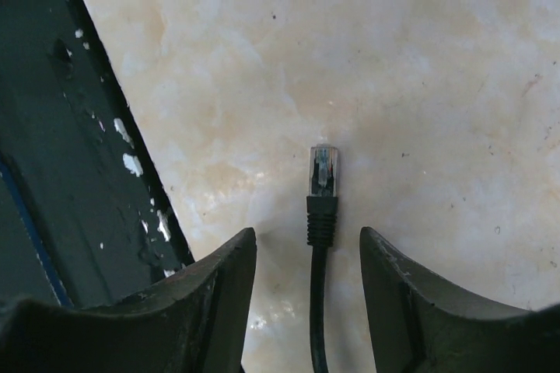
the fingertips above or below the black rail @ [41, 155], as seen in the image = Below.
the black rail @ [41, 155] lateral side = Left.
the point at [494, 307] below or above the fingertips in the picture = Below.
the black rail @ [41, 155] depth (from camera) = 16 cm.
